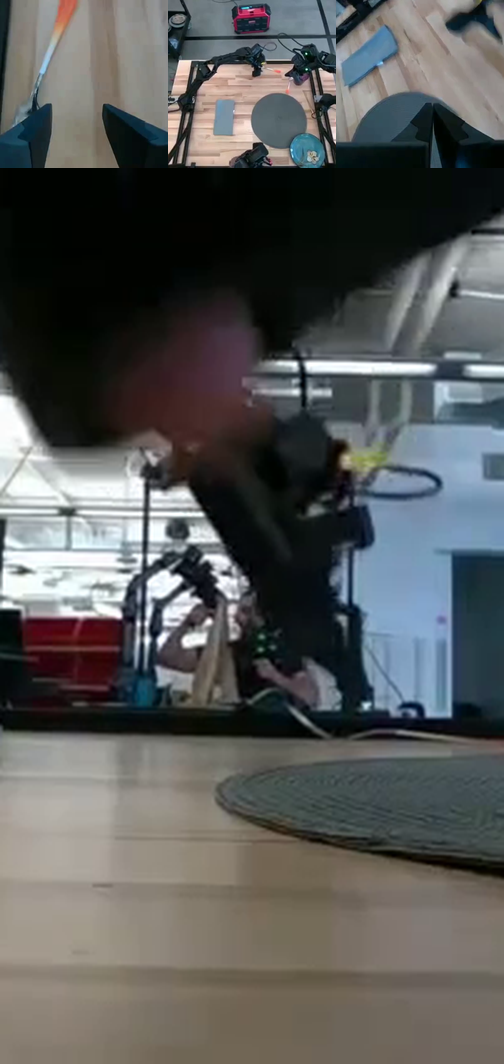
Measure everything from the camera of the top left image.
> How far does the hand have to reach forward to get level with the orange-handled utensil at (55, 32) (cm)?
9.8 cm or so.
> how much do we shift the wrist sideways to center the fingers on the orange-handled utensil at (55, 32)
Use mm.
About 24 mm to the left, I think.
